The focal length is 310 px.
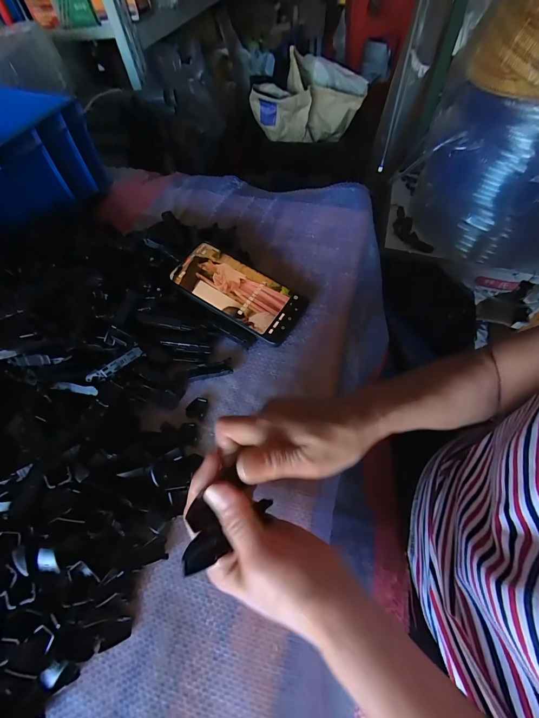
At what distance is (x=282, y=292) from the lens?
1.248ft

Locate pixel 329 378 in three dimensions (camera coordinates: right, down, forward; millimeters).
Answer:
(65, 21, 335)

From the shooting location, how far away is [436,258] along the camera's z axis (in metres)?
0.76

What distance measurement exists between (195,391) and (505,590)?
291mm

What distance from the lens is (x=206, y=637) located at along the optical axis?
231 mm

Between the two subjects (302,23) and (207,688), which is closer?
(207,688)

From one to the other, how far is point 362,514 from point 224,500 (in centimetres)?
22.6

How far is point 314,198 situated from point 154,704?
59.3 cm

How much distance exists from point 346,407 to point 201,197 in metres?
0.45

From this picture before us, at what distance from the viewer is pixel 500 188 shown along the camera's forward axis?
0.63 meters

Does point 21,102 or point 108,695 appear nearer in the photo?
point 108,695

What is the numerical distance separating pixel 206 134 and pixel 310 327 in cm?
99.0

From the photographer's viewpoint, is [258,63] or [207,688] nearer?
[207,688]

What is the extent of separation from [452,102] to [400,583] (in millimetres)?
921

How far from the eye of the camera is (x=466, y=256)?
0.75 m

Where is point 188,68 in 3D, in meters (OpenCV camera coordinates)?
(-0.238, -0.850, 0.907)

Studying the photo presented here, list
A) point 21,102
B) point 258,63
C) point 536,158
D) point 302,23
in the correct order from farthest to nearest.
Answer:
1. point 302,23
2. point 258,63
3. point 536,158
4. point 21,102

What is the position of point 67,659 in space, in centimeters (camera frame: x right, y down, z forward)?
(-14.4, 21.6, 22.2)

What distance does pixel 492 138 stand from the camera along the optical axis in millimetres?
586

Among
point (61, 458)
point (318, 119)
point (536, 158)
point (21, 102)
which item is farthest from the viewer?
point (318, 119)

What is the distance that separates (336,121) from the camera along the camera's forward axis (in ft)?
3.30

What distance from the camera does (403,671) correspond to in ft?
0.61

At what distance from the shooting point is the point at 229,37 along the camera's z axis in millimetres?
1092
